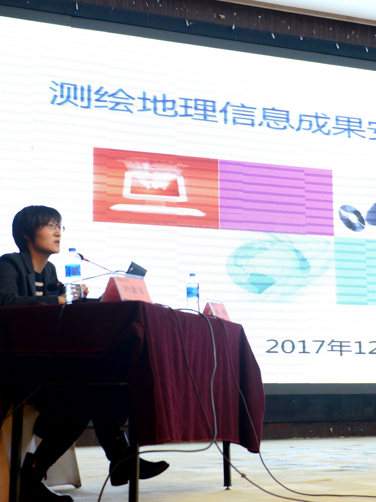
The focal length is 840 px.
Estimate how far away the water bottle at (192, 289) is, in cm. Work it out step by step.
Endpoints: (192, 273), (193, 309)
Actual size ≈ 17.3 cm
Apparent size = √((193 − 192)² + (309 − 273)²) = 36 px
Depth = focal length × actual size ÷ apparent size = 840 × 17.3 ÷ 36 = 403.7 cm
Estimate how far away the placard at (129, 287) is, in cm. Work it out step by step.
Endpoints: (100, 298), (151, 300)
Actual size ≈ 16.7 cm
Apparent size = √((151 − 100)² + (300 − 298)²) = 51 px
Depth = focal length × actual size ÷ apparent size = 840 × 16.7 ÷ 51 = 275.1 cm
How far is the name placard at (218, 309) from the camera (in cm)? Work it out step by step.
Endpoints: (202, 312), (231, 320)
Actual size ≈ 14.2 cm
Apparent size = √((231 − 202)² + (320 − 312)²) = 30 px
Depth = focal length × actual size ÷ apparent size = 840 × 14.2 ÷ 30 = 397.6 cm
